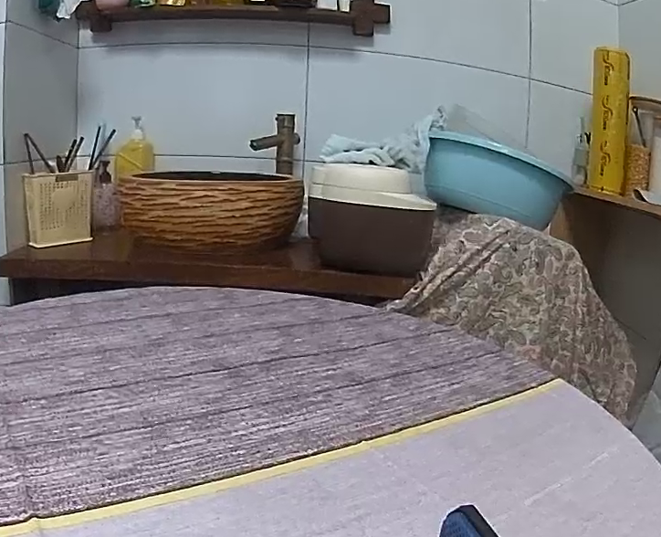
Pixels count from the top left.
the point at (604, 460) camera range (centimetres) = 42
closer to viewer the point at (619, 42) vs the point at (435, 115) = point at (435, 115)
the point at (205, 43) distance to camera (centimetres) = 131
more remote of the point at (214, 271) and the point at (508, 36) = point at (508, 36)
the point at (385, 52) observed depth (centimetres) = 135
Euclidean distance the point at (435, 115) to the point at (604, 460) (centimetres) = 86
